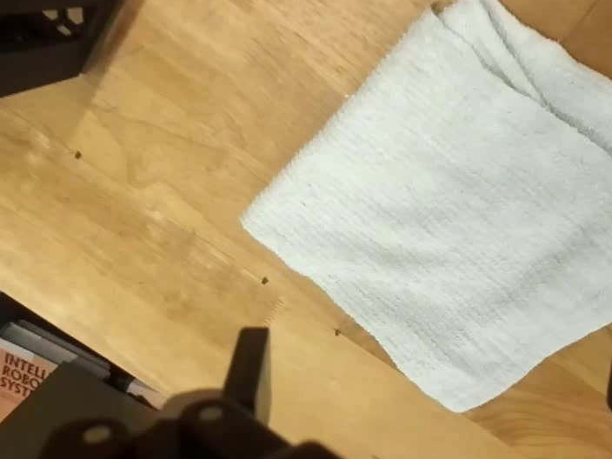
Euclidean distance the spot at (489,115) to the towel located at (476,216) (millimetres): 65
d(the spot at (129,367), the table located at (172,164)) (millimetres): 185
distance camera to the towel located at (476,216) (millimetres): 405
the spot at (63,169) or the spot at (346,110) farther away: spot at (63,169)
